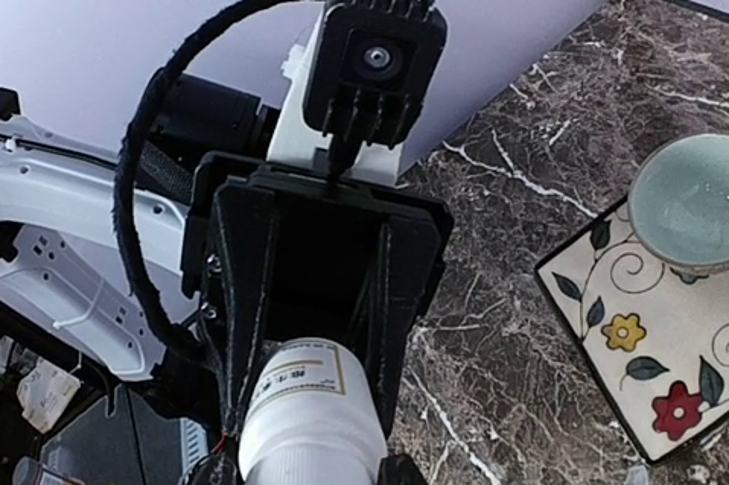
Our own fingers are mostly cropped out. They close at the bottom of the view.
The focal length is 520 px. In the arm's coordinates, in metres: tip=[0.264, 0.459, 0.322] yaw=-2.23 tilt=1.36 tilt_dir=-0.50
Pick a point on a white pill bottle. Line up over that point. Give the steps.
White pill bottle: at (312, 441)
Where the gripper would land: (308, 478)
Gap right in the picture ≈ 0.007 m
Gap up in the picture ≈ 0.004 m
Picture right, in the arm's axes = (cos(yaw), sin(yaw)) = (cos(-2.23), sin(-2.23)) = (-0.612, -0.790)
Picture up, in the arm's axes = (-sin(yaw), cos(yaw)) = (0.790, -0.612)
Move = gap right · picture right + gap up · picture up = 0.007 · (-0.612, -0.790) + 0.004 · (0.790, -0.612) = (-0.001, -0.008) m
Goal = tip + move = (0.264, 0.459) + (-0.001, -0.008) = (0.263, 0.451) m
Length of the move = √((-0.001)² + (-0.008)²) = 0.008 m
Lined up before moving (within 0.02 m)? 0.008 < 0.02, so yes
